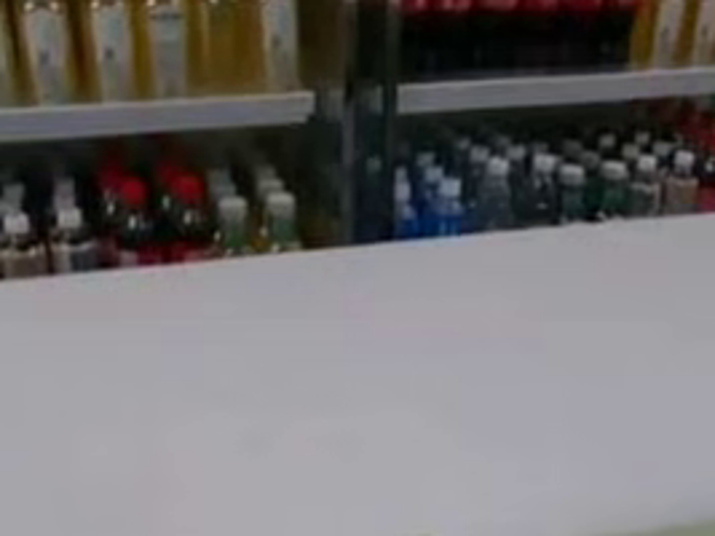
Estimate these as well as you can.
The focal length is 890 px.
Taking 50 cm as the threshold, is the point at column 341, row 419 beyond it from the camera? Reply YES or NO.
NO
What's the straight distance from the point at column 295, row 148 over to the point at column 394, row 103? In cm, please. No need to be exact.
20 cm
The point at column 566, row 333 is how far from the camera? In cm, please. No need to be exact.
46 cm
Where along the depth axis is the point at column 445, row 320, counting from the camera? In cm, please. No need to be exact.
47 cm
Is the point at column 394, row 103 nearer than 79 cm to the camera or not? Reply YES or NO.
NO
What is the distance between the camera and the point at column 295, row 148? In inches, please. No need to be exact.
52 in
